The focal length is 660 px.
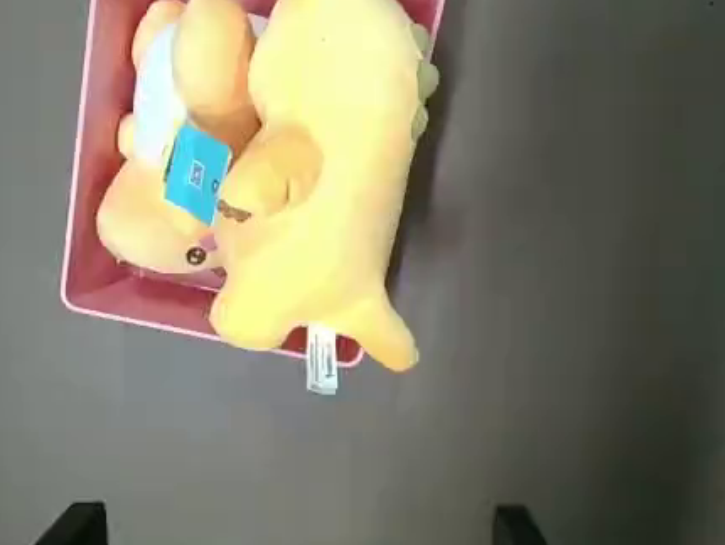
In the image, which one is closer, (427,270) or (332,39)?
(332,39)

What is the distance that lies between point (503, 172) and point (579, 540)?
1.234 feet

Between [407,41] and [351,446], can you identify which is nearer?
[407,41]

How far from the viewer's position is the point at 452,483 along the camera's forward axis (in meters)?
0.639

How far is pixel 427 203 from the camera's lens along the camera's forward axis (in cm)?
58.5

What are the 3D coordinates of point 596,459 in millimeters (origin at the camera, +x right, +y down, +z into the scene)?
(227, 182, 634)

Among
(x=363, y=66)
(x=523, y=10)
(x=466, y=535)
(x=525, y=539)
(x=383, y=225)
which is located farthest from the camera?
(x=466, y=535)

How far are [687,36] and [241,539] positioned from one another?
61.7cm

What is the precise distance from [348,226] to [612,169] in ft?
0.946

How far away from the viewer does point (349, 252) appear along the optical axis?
1.374 ft

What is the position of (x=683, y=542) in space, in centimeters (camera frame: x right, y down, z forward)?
(32.3, 27.1, 65.2)

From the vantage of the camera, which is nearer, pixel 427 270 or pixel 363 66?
pixel 363 66

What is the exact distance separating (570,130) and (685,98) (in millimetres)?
98

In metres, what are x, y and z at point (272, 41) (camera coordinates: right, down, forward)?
(-0.058, -0.148, 0.424)

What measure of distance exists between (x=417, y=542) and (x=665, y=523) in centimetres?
24.7

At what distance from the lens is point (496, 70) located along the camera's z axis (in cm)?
56.3

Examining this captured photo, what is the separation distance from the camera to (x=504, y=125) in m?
0.572

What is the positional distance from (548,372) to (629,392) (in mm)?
80

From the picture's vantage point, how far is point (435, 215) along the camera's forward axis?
587 mm

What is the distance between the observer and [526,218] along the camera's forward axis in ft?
1.928

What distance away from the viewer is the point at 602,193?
584 millimetres

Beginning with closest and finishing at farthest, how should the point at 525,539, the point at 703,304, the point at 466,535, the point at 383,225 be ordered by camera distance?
the point at 525,539 < the point at 383,225 < the point at 703,304 < the point at 466,535

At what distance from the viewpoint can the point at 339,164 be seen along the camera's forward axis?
1.324 feet
